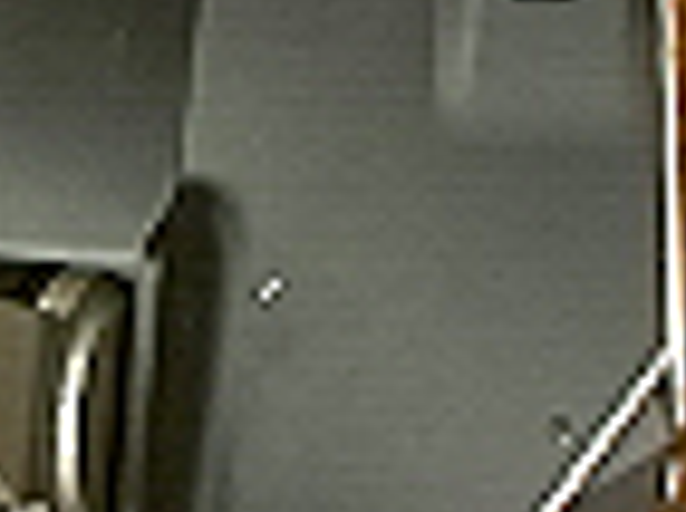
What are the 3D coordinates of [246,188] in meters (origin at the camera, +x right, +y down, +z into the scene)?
(-0.047, -0.033, 0.419)

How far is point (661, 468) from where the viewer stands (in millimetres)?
403

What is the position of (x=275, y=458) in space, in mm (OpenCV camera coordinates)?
(-31, 90, 393)

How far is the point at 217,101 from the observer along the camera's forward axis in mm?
428

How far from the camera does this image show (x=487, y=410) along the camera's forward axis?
1.282ft

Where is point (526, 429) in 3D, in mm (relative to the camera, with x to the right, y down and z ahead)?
(74, 72, 387)

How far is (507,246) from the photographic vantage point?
406 mm

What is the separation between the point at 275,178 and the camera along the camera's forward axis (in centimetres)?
41.9

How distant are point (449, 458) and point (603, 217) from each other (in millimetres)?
124

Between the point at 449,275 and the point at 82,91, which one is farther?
the point at 82,91

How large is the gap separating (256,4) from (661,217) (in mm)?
211

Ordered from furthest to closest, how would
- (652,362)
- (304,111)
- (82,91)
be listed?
(82,91), (304,111), (652,362)

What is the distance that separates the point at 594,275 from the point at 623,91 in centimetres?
8.4

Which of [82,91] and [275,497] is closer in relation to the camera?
[275,497]

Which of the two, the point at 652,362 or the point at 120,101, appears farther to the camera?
the point at 120,101

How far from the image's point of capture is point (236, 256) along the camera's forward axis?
16.22 inches

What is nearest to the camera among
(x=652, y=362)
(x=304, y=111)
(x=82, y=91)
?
(x=652, y=362)

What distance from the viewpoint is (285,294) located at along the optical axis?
0.41m

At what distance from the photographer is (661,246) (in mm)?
399

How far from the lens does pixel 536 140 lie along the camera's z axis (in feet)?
1.36

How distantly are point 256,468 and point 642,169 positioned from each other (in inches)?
8.38

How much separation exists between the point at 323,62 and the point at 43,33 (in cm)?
17.2

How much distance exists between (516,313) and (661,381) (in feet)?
0.20
